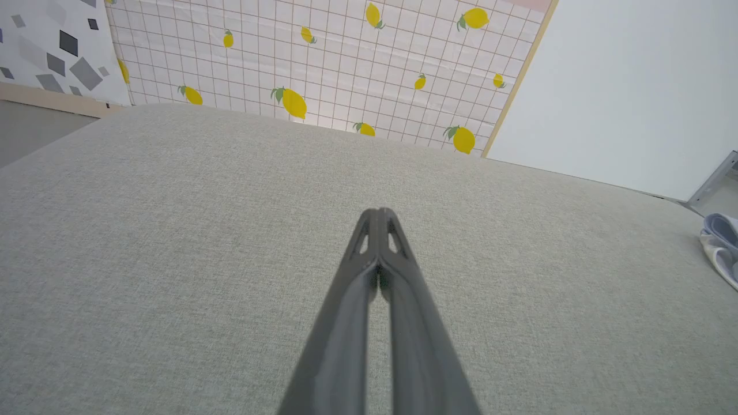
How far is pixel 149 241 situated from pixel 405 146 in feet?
1.172

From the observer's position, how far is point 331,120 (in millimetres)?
961

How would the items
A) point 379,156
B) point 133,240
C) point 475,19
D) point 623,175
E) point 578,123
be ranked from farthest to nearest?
1. point 623,175
2. point 578,123
3. point 475,19
4. point 379,156
5. point 133,240

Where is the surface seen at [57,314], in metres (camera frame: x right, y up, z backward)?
(-0.193, -0.074, -0.162)

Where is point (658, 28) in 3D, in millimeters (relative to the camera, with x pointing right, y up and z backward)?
(991, 575, -893)

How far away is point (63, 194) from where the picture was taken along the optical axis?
0.780 feet

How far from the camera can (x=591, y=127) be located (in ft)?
3.661

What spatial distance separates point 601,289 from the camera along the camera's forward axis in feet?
0.858

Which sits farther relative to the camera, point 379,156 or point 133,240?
point 379,156

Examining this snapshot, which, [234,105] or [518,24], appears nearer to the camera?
[518,24]

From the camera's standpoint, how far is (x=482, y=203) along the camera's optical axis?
0.339 m

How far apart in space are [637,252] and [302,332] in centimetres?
39.5

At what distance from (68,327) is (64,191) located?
0.151m

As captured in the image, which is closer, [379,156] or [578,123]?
[379,156]

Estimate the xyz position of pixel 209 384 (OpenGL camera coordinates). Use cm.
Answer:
(-8.9, -10.6, -15.3)

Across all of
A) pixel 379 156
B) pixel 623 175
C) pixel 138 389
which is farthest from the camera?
pixel 623 175

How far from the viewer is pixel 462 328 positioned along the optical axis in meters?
0.205

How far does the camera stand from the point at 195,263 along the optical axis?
20.6 cm

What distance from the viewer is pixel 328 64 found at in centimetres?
86.0

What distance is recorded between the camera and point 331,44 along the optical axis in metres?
0.827

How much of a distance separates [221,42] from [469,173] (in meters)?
0.849

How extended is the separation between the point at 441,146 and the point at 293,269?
882 millimetres

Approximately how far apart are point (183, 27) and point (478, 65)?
0.890 metres
